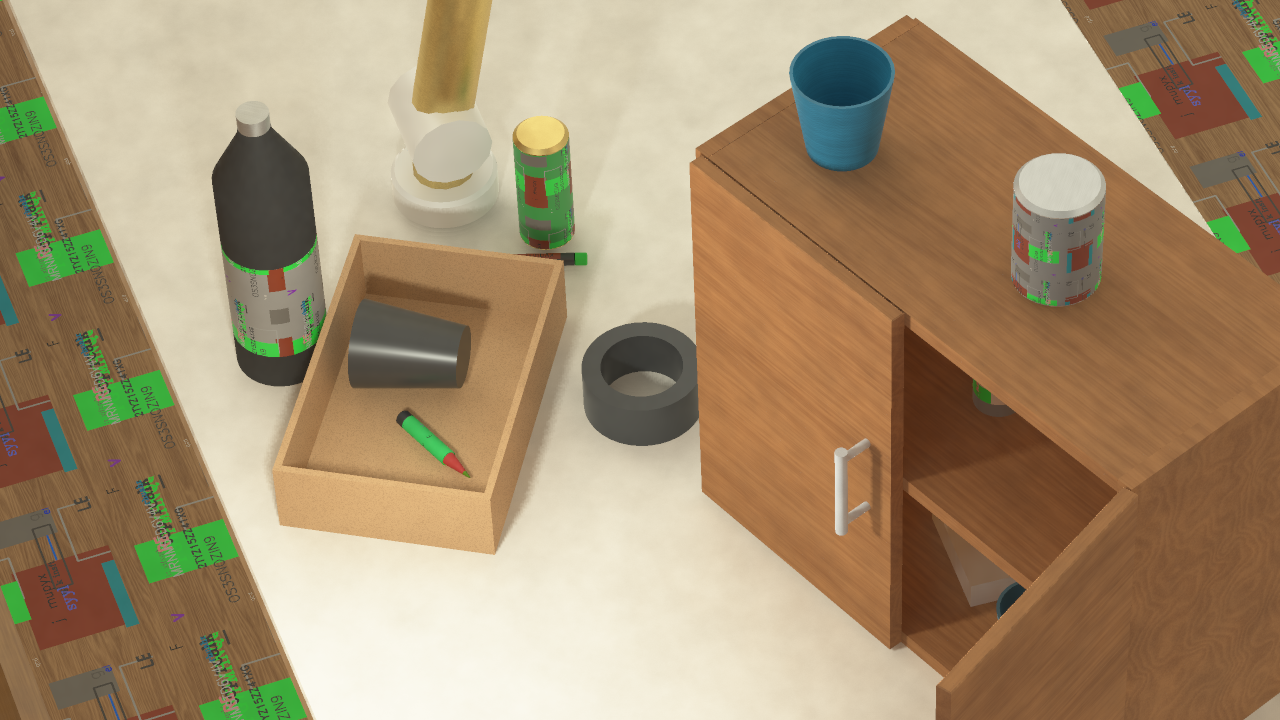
Prompt: The bottle at pixel (269, 250) is how far from the camera?
A) 2.53 m
B) 0.88 m
C) 4.28 m
D) 1.50 m
Response: C) 4.28 m

Prompt: Is point (1113, 389) farther from the camera than point (428, 409), or is it the other way around?
A) point (1113, 389)
B) point (428, 409)
Response: B) point (428, 409)

Prompt: Guess how far the can at pixel (543, 182) is from the lens.
A) 13.74 m
B) 4.45 m
C) 7.82 m
Response: B) 4.45 m

